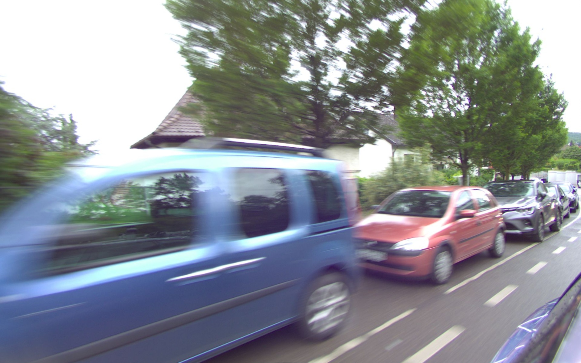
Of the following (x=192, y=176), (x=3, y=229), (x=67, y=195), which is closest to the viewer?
(x=67, y=195)

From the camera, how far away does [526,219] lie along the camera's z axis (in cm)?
728

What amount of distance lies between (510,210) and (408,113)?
17.6ft

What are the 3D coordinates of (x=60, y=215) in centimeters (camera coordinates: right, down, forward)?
(-127, 20, 169)

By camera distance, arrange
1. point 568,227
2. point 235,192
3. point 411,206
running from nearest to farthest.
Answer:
point 235,192, point 411,206, point 568,227

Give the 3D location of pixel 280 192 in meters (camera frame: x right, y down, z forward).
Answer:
(-0.05, 0.11, 2.53)

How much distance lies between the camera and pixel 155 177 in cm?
201

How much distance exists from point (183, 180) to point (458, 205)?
5336mm

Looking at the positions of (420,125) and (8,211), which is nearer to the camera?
(8,211)

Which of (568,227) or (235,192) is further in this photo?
(568,227)

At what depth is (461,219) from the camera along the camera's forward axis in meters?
4.90

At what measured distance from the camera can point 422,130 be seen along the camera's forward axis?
11.7 metres

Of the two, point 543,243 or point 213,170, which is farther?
point 543,243

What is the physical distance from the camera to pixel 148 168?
80.0 inches

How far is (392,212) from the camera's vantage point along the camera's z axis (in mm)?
5407

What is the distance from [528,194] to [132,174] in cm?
958

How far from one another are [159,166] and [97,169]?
37 cm

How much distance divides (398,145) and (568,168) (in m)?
62.4

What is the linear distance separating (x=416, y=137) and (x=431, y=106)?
1.22 metres

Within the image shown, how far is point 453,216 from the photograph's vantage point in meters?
4.76

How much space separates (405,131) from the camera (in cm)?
1214

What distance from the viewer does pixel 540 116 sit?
50.3 feet

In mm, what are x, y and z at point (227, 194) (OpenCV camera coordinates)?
(-451, 116, 2275)
